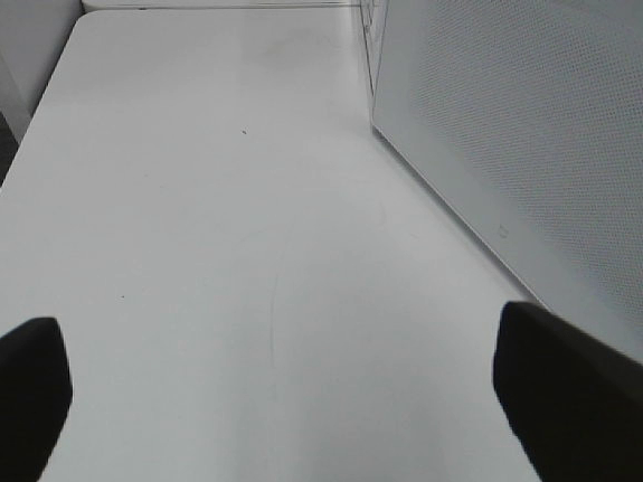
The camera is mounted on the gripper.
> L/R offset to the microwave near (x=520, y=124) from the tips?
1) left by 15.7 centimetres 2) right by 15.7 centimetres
2) right by 15.7 centimetres
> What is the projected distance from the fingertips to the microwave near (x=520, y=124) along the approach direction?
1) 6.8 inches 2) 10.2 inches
2) 10.2 inches
